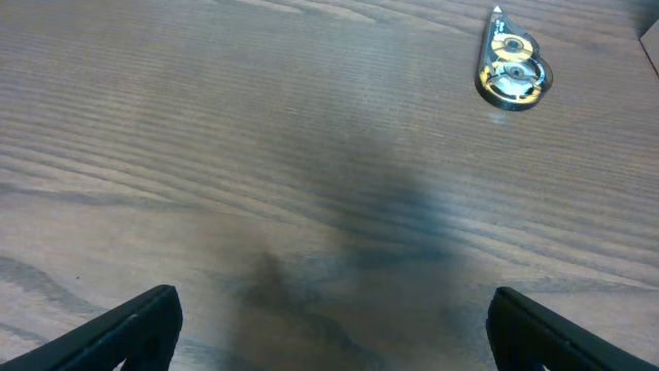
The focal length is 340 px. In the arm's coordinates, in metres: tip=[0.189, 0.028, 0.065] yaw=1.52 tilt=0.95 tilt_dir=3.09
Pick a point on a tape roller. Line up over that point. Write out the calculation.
Tape roller: at (513, 73)
Where the gripper would land: (329, 330)
Offset right in the image: about 0.123 m
Offset up in the image: about 0.158 m
Image right, in the arm's axes = (cos(yaw), sin(yaw)) = (cos(1.52), sin(1.52)) = (0.051, 0.999)
Image up, in the arm's axes = (-sin(yaw), cos(yaw)) = (-0.999, 0.051)
Move = offset right * image right + offset up * image up = 0.123 * (0.051, 0.999) + 0.158 * (-0.999, 0.051) = (-0.152, 0.131) m
New position = tip + move = (0.189, 0.028) + (-0.152, 0.131) = (0.037, 0.159) m
Distance to move = sqrt((-0.152)^2 + 0.131^2) = 0.201 m
Lined up before moving (within 0.02 m)? 0.201 >= 0.02, so no
